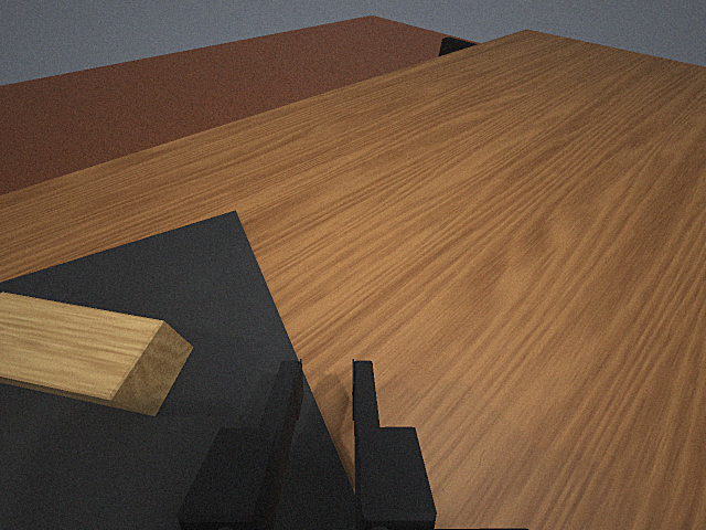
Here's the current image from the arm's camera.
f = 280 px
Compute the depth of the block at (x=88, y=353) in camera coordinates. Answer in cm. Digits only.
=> 13.0
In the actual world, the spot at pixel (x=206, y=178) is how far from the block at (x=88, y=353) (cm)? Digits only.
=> 20.0
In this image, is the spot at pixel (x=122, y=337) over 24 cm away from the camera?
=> no
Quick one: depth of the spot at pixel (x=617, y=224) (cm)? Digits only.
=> 24.3
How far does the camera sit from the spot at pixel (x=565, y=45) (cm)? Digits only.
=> 58.0
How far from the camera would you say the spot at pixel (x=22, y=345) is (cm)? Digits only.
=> 13.3
